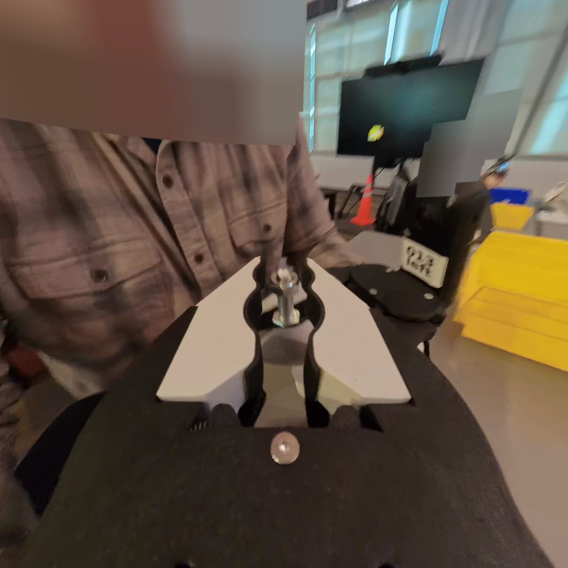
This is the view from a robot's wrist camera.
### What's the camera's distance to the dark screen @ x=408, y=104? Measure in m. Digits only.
3.00

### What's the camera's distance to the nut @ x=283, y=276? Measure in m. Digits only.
0.13

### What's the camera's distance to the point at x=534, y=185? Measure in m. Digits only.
3.61

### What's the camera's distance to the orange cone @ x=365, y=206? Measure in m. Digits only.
3.71

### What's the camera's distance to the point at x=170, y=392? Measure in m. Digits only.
0.06

